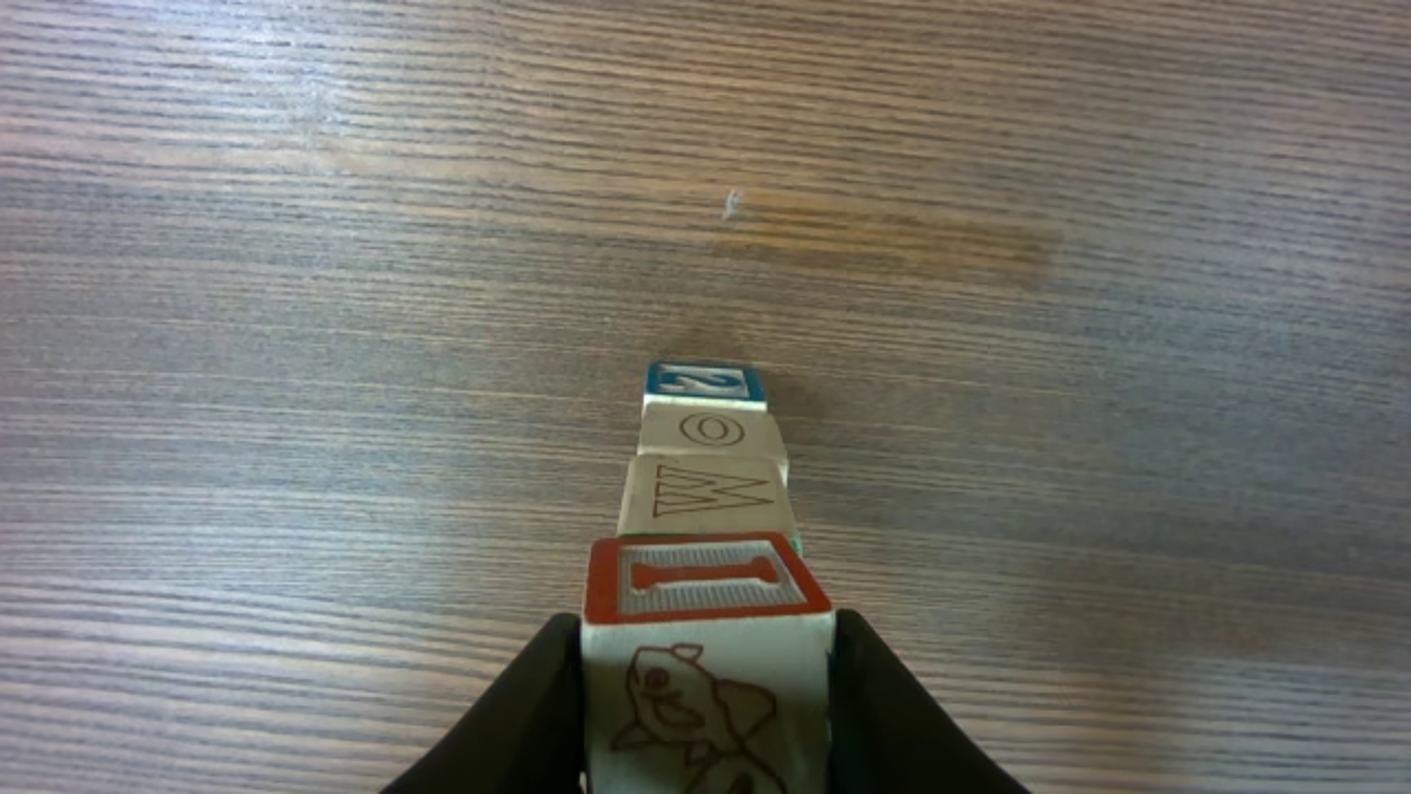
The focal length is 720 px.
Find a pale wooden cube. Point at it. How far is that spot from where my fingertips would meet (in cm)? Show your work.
Where the fingertips would meet: pixel (700, 652), depth ≈ 9.5 cm
Pale wooden cube: pixel (708, 609), depth ≈ 8.5 cm
Ahead = object depth − fingertip depth = 8.5 − 9.5 = -1.0 cm
Right of the fingertips ≈ 0.1 cm
Down from the fingertips ≈ -0.9 cm
Straight-line distance = √(ahead² + right² + down²) = √((-1.0)² + 0.1² + (-0.9)²) = 1.3 cm
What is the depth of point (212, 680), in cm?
22.7
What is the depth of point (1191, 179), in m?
0.183
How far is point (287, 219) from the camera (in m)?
0.182
